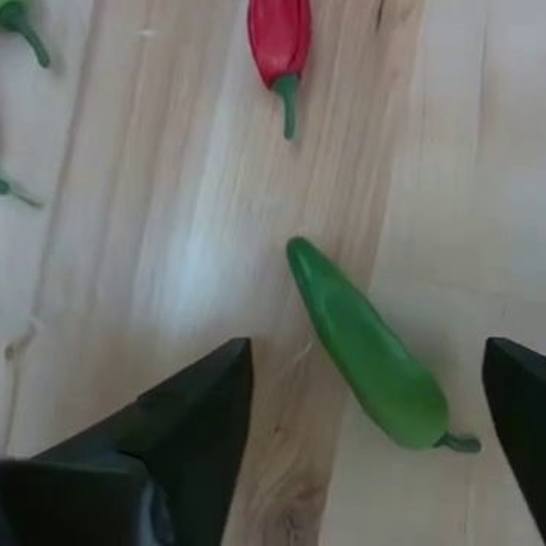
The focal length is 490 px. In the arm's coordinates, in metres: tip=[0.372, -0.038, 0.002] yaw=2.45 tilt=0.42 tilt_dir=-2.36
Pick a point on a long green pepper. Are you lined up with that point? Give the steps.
Long green pepper: at (395, 385)
Where the gripper would land: (368, 364)
Gap right in the image ≈ 0.005 m
Gap up in the image ≈ -0.005 m
Image right, in the arm's axes = (cos(yaw), sin(yaw)) = (cos(2.45), sin(2.45)) = (-0.770, 0.638)
Image up, in the arm's axes = (-sin(yaw), cos(yaw)) = (-0.638, -0.770)
Move = gap right × image right + gap up × image up = 0.005 × (-0.770, 0.638) + (-0.005) × (-0.638, -0.770) = (-0.001, 0.007) m
Goal = tip + move = (0.372, -0.038) + (-0.001, 0.007) = (0.371, -0.031) m
Distance to move = √((-0.001)² + 0.007²) = 0.007 m
Lined up (within 0.02 m)? 0.007 < 0.02, so yes
